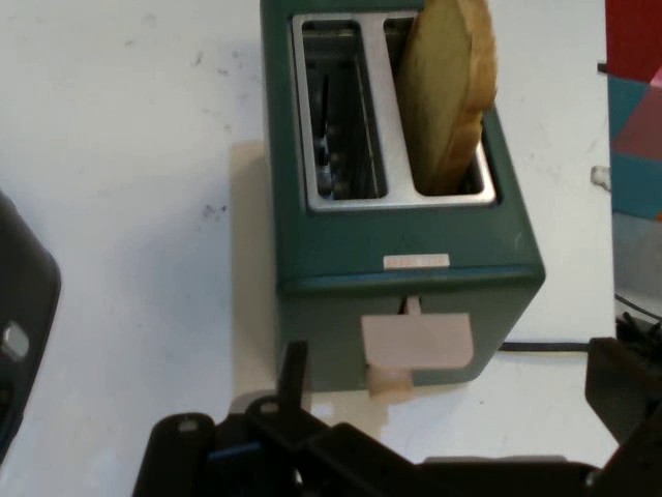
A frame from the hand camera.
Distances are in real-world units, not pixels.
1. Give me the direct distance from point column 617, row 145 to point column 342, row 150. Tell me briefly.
approx 29.7 inches
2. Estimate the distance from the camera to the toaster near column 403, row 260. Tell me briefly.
The depth is 11.2 inches.
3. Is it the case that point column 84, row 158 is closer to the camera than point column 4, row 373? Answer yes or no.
No.
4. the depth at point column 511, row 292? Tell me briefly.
It's about 11.5 inches away.
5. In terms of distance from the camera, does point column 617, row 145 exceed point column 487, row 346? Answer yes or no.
Yes.
